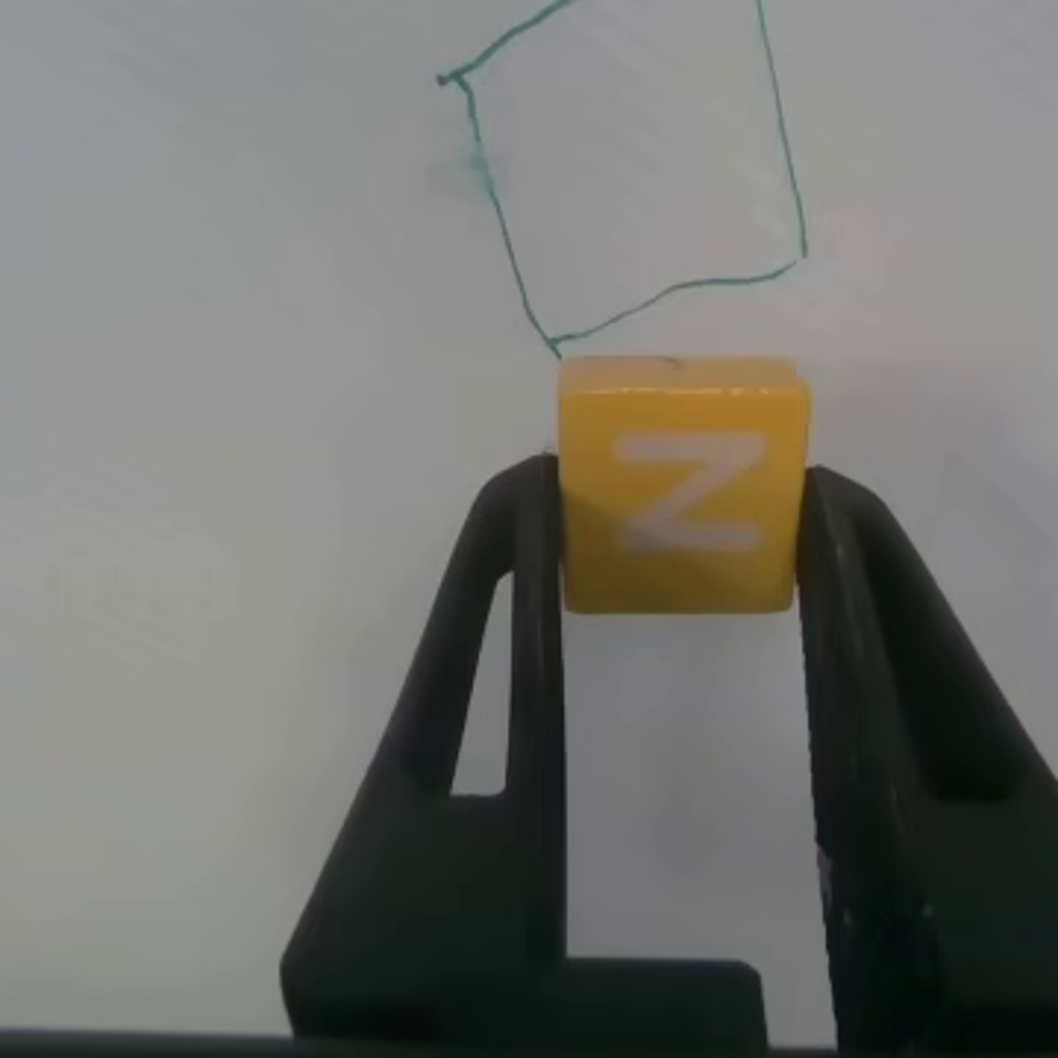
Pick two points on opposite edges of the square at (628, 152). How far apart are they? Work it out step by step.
Actual size ~ 4.7 cm
Opposite edges: (496, 199), (776, 100)
Size in the image = sqrt((776 - 496)**2 + (199 - 100)**2) = 297 px
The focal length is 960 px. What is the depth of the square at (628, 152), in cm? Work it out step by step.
Distance from the camera = focal length * actual size / size in the image = 960 * 4.7 / 297 = 15.2 cm
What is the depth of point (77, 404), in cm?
16.1
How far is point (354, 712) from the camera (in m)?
0.18
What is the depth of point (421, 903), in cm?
7.2
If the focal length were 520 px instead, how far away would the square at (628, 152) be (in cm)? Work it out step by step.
Distance from the camera = focal length * actual size / size in the image = 520 * 4.7 / 297 = 8.2 cm
